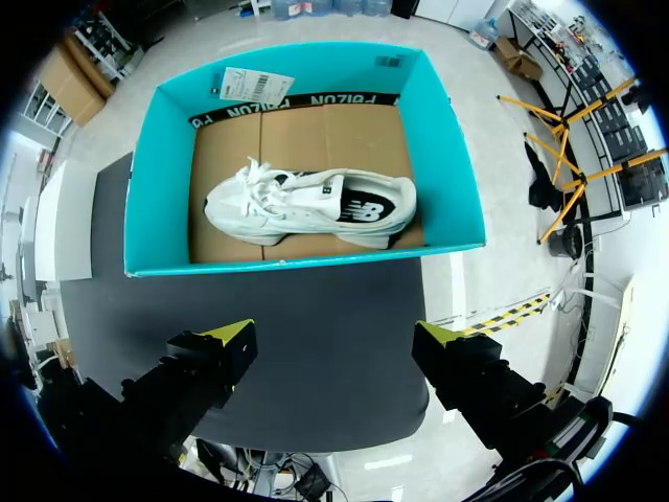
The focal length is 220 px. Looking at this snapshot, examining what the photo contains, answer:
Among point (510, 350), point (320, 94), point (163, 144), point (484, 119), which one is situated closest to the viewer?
point (163, 144)

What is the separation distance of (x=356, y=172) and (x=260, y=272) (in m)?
0.207

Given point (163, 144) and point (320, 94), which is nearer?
point (163, 144)

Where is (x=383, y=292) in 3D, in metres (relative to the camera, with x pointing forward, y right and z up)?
(0.333, 0.072, -0.071)

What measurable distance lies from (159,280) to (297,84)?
42.6 cm

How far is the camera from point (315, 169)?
33.7 centimetres

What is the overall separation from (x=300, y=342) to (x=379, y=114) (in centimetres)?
41.5

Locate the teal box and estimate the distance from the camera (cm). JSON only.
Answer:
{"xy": [294, 263], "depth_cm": 17.6}

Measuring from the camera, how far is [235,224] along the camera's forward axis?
0.265 metres

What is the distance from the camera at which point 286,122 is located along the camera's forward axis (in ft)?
1.116

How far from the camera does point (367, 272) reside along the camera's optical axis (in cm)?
33.4

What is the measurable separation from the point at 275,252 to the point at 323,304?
0.353 ft

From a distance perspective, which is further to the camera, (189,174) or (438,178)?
(189,174)

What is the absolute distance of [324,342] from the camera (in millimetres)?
326

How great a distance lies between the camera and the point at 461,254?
113.4 cm

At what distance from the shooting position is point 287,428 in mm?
312

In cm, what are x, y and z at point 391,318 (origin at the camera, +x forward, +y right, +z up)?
(33.1, 8.7, -11.4)

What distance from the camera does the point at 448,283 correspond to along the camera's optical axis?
1.121 meters
